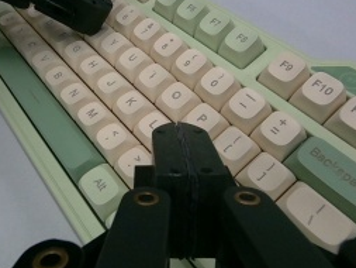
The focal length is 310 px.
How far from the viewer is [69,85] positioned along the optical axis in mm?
167

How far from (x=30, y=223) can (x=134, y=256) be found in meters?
0.131

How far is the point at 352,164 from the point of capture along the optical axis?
0.125 m

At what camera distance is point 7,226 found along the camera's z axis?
0.517ft

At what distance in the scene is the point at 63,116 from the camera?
0.159 m

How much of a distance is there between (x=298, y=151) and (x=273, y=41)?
0.225 feet

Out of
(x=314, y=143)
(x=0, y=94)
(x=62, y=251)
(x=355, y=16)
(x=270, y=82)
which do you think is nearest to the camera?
(x=62, y=251)

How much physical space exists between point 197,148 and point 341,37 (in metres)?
0.170

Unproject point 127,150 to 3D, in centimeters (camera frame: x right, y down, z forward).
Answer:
(-2.4, 0.8, 14.3)

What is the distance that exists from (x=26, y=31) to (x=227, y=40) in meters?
0.134

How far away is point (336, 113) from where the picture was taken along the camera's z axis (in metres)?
0.138

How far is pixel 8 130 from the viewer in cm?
19.1

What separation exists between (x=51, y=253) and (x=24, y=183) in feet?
0.437

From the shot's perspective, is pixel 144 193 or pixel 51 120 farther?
pixel 51 120

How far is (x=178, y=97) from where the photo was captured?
0.505 feet

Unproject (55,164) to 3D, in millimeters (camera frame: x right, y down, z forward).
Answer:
(-62, 15, 149)

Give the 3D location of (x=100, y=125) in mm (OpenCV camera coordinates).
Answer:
(-39, -4, 152)

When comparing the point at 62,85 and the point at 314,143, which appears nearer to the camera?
the point at 314,143

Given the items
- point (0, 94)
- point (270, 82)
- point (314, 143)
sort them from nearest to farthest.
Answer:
point (314, 143)
point (270, 82)
point (0, 94)

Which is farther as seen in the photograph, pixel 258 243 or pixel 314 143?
pixel 314 143

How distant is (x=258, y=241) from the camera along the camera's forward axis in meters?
0.056

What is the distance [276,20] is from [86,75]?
0.458ft

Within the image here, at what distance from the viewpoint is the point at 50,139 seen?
0.154 metres
